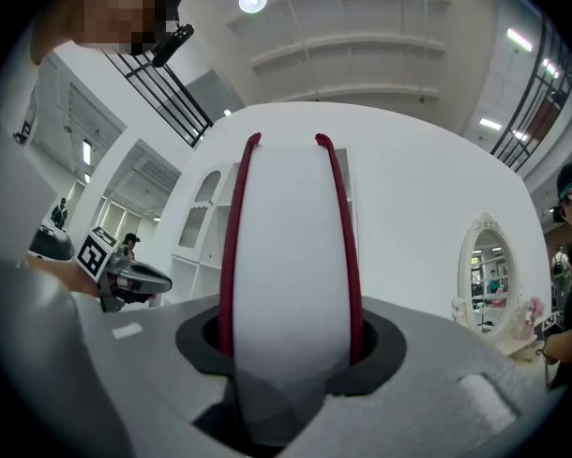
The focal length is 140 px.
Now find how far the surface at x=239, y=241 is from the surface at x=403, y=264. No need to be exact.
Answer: 759 millimeters or so.
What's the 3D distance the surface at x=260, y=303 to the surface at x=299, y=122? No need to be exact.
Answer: Best guess: 1515 millimeters.
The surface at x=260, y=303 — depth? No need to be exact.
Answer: 68 millimeters from the camera.
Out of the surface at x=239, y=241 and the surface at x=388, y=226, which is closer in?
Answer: The surface at x=239, y=241 sits closer.
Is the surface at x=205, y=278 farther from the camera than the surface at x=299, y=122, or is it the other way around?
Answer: Probably the surface at x=299, y=122.
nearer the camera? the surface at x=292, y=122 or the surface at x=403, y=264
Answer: The surface at x=403, y=264 is closer.
